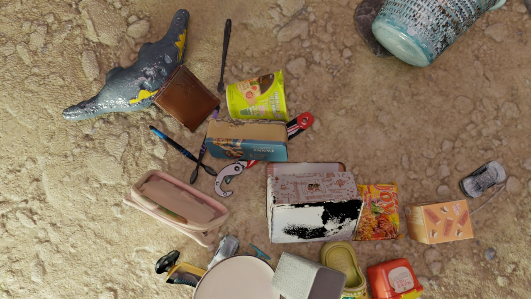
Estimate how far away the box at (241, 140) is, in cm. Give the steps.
Opposite edges: (205, 137), (287, 142)
Actual span: about 17.2 cm
Span in the image = sqrt((287 - 205)^2 + (142 - 137)^2) = 82 px
Focal length: about 380 px
Distance = focal length * actual span / span in the image = 380 * 17.2 / 82 = 79.7 cm
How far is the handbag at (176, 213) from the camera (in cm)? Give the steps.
Opposite edges: (136, 182), (219, 228)
Actual span: about 18.1 cm
Span in the image = sqrt((219 - 136)^2 + (228 - 182)^2) = 95 px
Distance = focal length * actual span / span in the image = 380 * 18.1 / 95 = 72.4 cm
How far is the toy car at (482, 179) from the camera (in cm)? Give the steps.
Opposite edges: (463, 192), (503, 166)
Actual span: about 10.4 cm
Span in the image = sqrt((503 - 463)^2 + (192 - 166)^2) = 48 px
Distance = focal length * actual span / span in the image = 380 * 10.4 / 48 = 82.3 cm
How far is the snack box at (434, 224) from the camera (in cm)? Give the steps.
Opposite edges: (407, 226), (470, 217)
Actual span: about 13.2 cm
Span in the image = sqrt((470 - 407)^2 + (226 - 217)^2) = 64 px
Distance = focal length * actual span / span in the image = 380 * 13.2 / 64 = 78.4 cm
